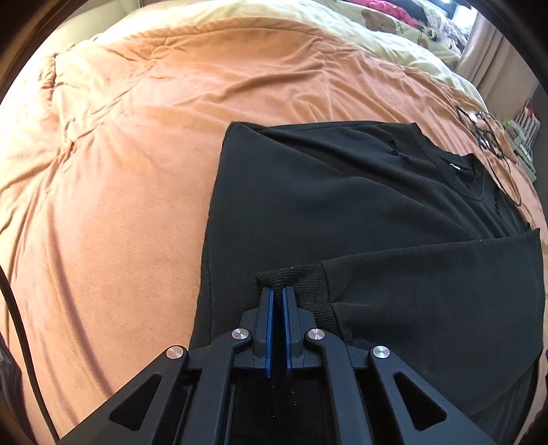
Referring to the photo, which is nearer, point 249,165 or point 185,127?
point 249,165

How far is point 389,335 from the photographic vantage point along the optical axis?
4.54 inches

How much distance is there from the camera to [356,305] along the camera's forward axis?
12.3 cm

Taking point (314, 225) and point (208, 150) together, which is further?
point (208, 150)

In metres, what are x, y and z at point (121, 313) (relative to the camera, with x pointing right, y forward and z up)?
(-0.118, 0.120, -0.059)

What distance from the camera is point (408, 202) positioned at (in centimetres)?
16.5

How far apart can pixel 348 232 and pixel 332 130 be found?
0.125 metres

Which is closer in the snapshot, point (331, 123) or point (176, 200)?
point (176, 200)

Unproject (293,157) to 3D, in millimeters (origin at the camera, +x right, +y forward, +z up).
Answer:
(16, 176, 70)

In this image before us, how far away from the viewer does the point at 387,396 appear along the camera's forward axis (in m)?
0.042

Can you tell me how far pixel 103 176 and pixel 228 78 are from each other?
0.778 feet

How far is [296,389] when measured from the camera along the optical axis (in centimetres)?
9.8

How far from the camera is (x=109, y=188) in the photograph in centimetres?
16.7

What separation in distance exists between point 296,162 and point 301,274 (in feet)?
0.326

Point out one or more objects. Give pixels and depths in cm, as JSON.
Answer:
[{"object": "sweater", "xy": [342, 212], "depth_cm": 15.6}, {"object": "rumpled orange blanket", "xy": [120, 170], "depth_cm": 17.7}]

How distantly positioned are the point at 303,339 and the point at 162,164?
20.0cm

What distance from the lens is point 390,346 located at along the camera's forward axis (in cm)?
11.2

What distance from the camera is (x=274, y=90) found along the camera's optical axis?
24.5 centimetres
